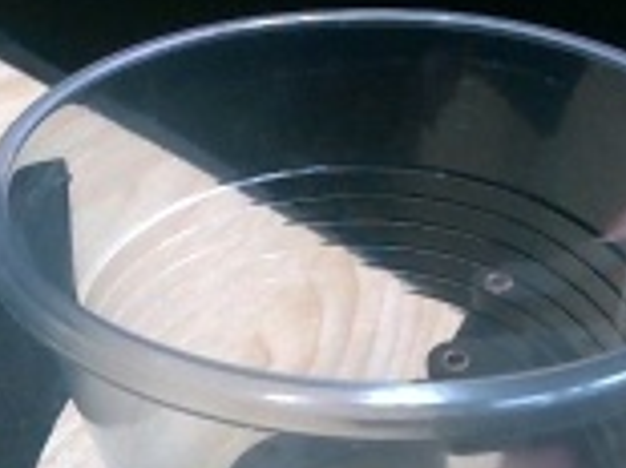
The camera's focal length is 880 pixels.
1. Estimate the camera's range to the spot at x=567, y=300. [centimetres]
Looks like 12.7 cm.
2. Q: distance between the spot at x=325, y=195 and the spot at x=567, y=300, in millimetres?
Straight line: 41 mm.
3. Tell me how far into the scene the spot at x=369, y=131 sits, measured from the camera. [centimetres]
The camera is 13.9 cm from the spot at x=369, y=131.
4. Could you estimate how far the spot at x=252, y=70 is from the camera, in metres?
Close to 0.130 m.
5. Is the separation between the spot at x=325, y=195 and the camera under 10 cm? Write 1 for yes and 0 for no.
0
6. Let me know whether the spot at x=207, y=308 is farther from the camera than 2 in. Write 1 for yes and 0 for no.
1
